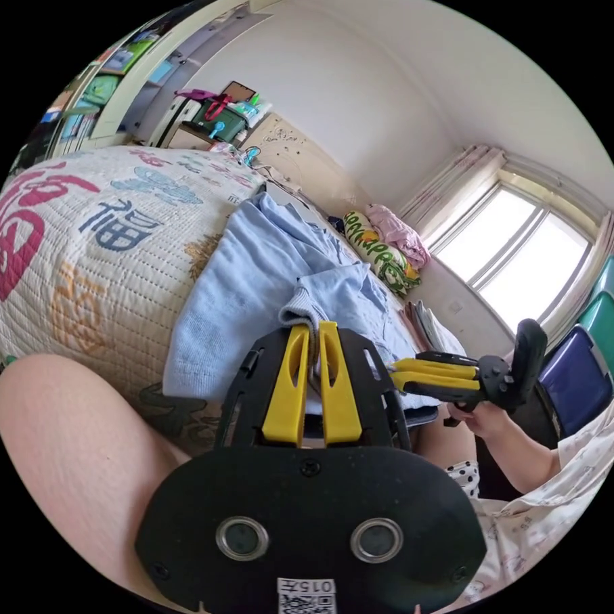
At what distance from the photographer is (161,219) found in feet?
0.933

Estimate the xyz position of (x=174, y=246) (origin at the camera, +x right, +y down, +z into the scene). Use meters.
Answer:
(-0.213, -0.100, 0.258)

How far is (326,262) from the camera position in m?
0.557

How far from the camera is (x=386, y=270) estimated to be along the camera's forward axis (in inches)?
92.74

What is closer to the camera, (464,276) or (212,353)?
(212,353)

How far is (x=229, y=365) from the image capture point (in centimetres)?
17.8

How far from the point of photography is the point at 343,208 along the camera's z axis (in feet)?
11.331

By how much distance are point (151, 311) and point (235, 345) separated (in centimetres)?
11.4

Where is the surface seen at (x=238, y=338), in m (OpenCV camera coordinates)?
(-0.081, 0.037, 0.216)

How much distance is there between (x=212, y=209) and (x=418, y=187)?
4.276 m

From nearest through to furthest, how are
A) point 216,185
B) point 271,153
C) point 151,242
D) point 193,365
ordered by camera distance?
point 193,365, point 151,242, point 216,185, point 271,153

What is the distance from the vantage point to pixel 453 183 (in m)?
2.448

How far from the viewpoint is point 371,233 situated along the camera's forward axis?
2.613 meters

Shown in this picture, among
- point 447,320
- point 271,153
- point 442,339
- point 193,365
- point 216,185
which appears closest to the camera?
point 193,365

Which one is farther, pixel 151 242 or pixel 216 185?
pixel 216 185

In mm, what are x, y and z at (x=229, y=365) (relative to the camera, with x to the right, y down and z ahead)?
(-79, 58, 177)

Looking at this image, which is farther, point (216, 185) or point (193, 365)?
point (216, 185)

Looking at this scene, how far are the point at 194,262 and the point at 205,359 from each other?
180 mm

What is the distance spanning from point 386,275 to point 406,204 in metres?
2.053

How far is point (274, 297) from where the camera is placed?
0.325m

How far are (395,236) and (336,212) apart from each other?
5.198 feet

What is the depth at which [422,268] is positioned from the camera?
104.44 inches

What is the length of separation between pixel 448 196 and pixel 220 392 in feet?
13.430
